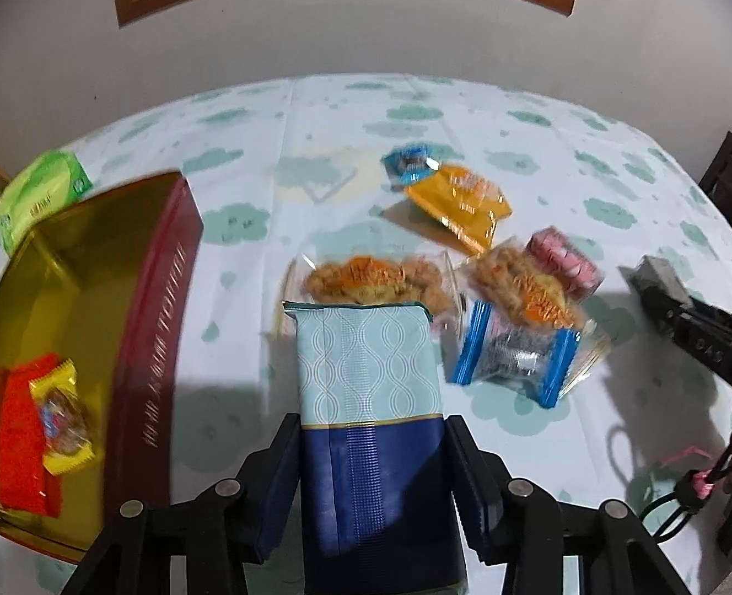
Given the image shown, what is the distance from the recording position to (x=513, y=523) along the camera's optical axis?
61 mm

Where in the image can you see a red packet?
(24,447)

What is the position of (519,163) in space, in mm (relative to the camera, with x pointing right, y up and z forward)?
(155, 142, 305)

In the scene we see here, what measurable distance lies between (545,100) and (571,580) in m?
0.669

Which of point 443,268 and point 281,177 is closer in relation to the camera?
point 443,268

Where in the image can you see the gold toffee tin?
(74, 271)

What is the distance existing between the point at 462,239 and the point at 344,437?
154 millimetres

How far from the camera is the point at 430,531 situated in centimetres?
8.5

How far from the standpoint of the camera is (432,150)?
12.02 inches

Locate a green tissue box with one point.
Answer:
(41, 193)

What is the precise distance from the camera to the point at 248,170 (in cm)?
28.0

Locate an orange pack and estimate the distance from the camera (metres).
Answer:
(459, 199), 0.216 metres

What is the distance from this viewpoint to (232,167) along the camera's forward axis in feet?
0.931

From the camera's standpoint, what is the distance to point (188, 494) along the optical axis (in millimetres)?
126

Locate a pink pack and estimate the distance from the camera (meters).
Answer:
(564, 260), 0.179 meters

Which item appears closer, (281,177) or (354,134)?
(281,177)

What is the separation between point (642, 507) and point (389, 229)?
24.4cm

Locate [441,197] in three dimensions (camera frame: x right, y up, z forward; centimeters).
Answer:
(4.9, 6.7, 21.5)

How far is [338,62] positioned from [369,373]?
1.174 m

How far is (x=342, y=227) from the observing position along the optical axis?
0.232m

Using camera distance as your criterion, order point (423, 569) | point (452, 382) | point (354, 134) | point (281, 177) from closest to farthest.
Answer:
point (423, 569), point (452, 382), point (281, 177), point (354, 134)

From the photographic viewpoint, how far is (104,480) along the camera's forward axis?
8.3 cm

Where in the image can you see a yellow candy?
(65, 419)
